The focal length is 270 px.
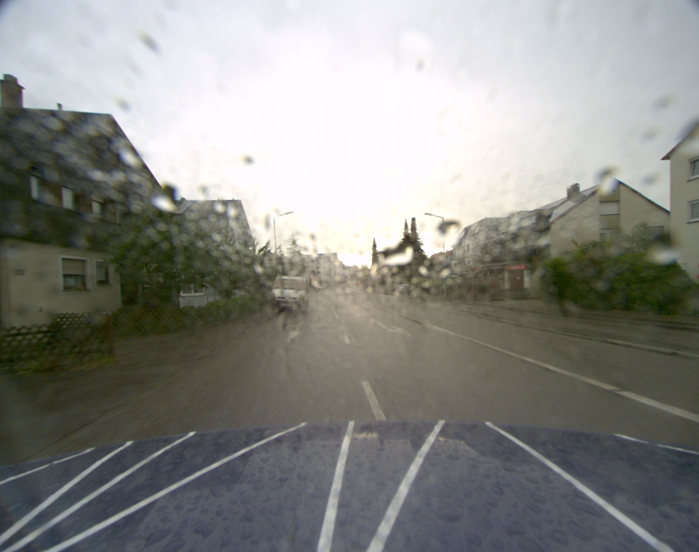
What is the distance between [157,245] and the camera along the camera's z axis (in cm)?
1013

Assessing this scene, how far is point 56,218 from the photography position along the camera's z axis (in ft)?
31.1

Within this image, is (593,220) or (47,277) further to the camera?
(593,220)

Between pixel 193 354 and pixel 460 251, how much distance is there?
52.8 meters

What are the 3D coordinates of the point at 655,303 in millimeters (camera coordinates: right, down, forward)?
(11626, 1042, 9888)

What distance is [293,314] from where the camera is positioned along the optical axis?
15767 mm

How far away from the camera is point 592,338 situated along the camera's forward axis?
11.9 m

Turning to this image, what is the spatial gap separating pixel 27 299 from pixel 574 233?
36129mm

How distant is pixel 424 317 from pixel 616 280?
314 inches

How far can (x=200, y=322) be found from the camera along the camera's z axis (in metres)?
9.74

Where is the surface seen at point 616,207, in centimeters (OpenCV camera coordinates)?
(2554, -650, 2540)

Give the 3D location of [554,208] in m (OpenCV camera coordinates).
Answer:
(22.67, -7.31, 29.35)

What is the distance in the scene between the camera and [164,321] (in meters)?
11.0

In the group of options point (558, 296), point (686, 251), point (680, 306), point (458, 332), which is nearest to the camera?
point (458, 332)

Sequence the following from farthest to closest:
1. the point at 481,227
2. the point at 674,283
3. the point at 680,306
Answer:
the point at 481,227 > the point at 680,306 > the point at 674,283

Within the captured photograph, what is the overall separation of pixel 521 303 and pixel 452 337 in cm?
1362

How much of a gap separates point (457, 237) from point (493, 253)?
14.6m

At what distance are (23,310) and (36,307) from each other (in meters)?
0.38

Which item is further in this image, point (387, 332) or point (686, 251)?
point (686, 251)

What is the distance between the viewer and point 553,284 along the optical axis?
1404 cm

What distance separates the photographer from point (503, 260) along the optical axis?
33.5 metres

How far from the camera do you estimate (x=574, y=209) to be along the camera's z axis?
25.3 metres

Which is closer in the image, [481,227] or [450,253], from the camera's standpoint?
[481,227]
